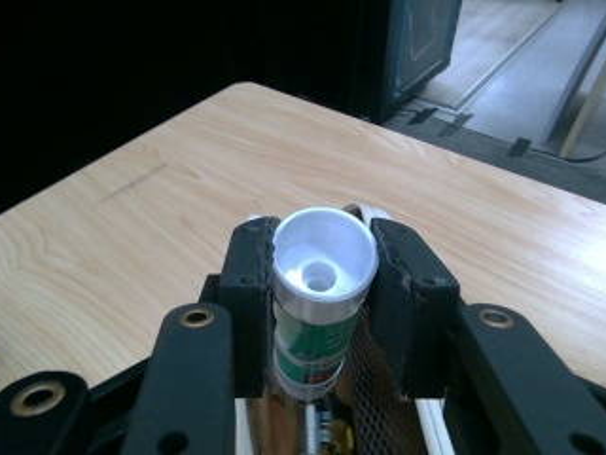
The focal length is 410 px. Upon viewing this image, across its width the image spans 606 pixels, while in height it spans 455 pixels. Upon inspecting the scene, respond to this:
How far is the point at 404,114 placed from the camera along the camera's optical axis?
5.522 ft

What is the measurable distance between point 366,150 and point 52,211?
336mm

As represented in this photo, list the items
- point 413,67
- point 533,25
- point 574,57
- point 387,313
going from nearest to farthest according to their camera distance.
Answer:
point 387,313, point 413,67, point 574,57, point 533,25

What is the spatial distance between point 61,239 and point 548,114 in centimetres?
178.4

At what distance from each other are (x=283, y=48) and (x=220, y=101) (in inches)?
34.17

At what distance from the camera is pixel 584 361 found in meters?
0.28

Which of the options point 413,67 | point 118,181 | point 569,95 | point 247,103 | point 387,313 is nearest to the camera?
point 387,313

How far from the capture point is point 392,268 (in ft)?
0.28

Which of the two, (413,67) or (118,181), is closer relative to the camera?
(118,181)

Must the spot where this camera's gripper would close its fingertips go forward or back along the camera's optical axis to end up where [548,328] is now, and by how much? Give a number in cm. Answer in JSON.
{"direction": "forward", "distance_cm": 18.4}

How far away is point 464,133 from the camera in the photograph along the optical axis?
5.137 feet

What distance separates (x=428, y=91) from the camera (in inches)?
70.78

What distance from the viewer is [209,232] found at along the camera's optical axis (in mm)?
378

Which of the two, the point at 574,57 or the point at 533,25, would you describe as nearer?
the point at 574,57

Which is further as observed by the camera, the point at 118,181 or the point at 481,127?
the point at 481,127

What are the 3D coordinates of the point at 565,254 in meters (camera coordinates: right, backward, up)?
(0.214, -0.343, -0.022)

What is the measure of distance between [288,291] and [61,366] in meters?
0.28

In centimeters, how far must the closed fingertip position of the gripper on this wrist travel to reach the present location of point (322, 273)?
1.0

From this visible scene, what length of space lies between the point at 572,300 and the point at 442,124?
1.43 meters

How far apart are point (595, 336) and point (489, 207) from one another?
0.449ft

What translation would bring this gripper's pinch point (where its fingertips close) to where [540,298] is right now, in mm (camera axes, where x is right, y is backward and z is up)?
(174, -203, -47)

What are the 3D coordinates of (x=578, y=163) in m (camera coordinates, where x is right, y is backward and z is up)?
(0.923, -1.410, 0.214)

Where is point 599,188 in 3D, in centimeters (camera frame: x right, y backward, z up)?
(92.6, -131.8, 12.2)

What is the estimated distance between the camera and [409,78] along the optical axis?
64.68 inches

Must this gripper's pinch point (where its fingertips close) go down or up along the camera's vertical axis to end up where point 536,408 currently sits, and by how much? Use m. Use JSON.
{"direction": "down", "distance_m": 0.016}

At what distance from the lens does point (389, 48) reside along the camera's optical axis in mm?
1350

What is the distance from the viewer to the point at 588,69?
54.36 inches
